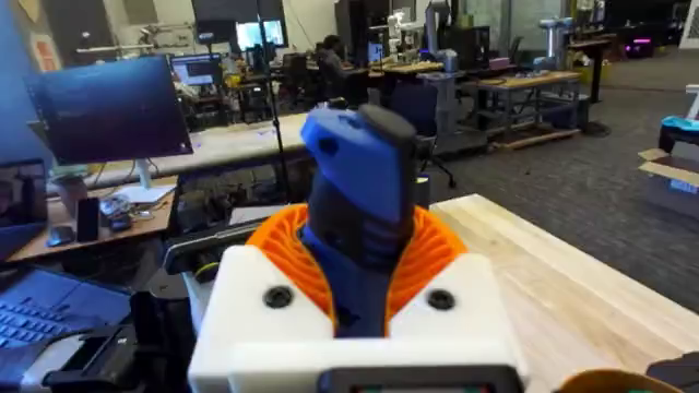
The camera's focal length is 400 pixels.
the depth at the surface at <636, 216>? Report lengths in m. No need to be exact. Tell me briefly.
Its depth is about 2.7 m.
Give the depth of the surface at <552, 181> relative to the camera. Report lengths in m. No need to be exact. Tell me briefly.
Looks like 3.5 m.
In this image, which is closer: the surface at <129, 182> or the surface at <40, 48>? Tell me briefly.
The surface at <129, 182> is nearer.
Tell me which of the surface at <608, 102> and the surface at <636, 314> is more distant from the lens. Tell me briefly.
That would be the surface at <608, 102>.
Estimate the distance between the camera and the surface at <490, 74>. Report lengths in m. No need to be exact. Tell me briefly.
I'd estimate 4.7 m.
